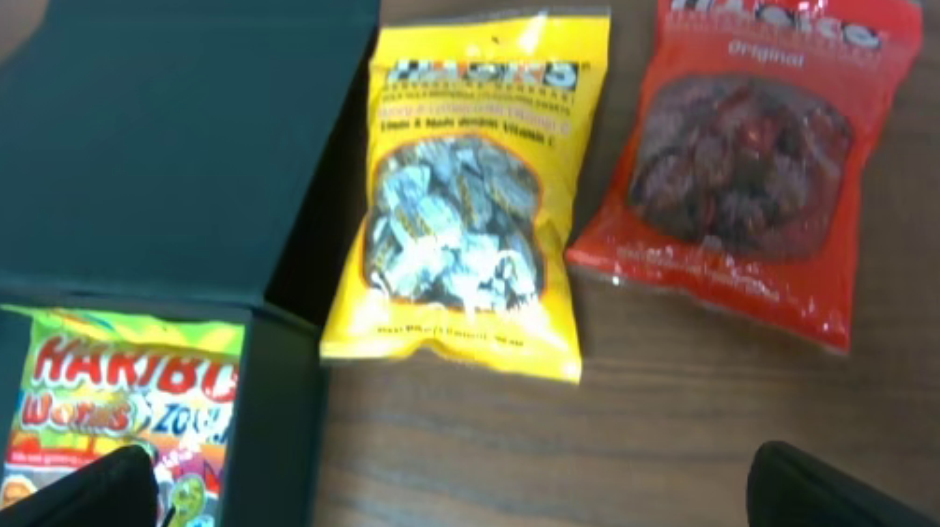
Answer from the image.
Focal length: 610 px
[request] From where this photo was taken, how far away is the yellow bag at (483, 85)?
[reply] 271 millimeters
[request] From where this photo was taken, how far away is the red Haribo bag at (724, 225)?
[reply] 239 millimeters
[request] Give me the side offset to the yellow bag at (483, 85), measured from the fingertips.
[reply] 17 millimeters to the right
[request] What's the left-right separation from the fingertips to the red Haribo bag at (724, 225)?
[reply] 110 millimeters to the right
